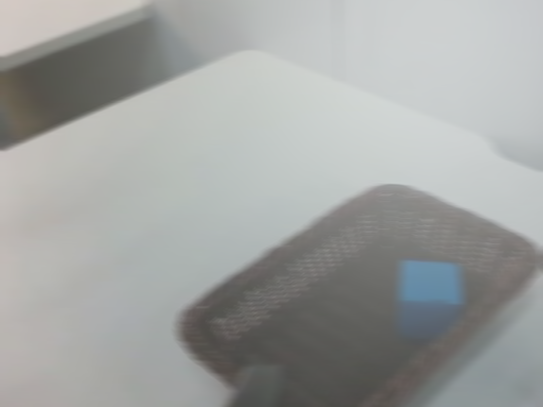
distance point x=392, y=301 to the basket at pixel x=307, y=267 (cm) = 8.8
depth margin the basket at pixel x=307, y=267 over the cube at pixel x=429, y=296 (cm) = 8.1
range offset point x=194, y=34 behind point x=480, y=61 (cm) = 45.0
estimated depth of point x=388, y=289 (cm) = 62.6
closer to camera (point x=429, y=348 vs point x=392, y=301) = point x=429, y=348
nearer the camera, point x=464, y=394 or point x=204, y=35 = point x=464, y=394
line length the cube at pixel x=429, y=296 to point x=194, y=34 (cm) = 87.3
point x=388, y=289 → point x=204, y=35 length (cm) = 77.0
